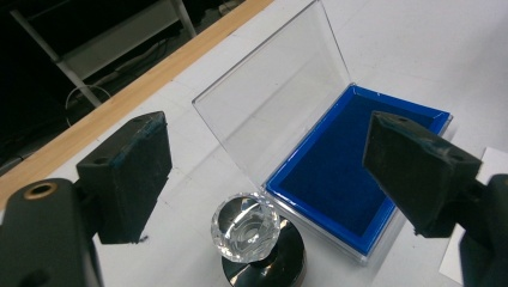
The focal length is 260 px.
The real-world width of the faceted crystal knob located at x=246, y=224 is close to 3.3 cm.
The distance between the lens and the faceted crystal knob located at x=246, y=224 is 12.4 cm.
